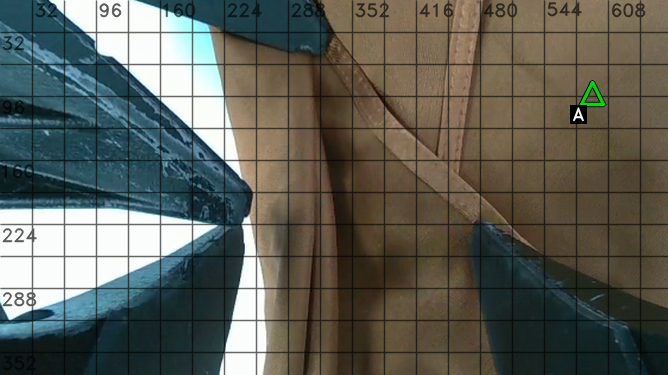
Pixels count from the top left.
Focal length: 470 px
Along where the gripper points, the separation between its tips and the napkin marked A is 2.9 centimeters.
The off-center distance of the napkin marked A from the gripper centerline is 7.3 centimeters right.
